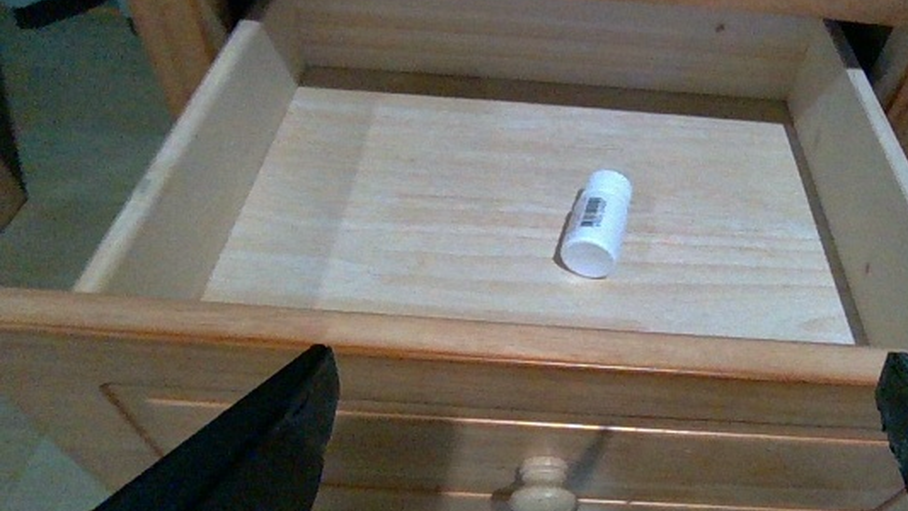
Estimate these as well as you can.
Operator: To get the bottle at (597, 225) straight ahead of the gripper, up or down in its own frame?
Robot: Down
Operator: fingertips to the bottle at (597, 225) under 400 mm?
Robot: Yes
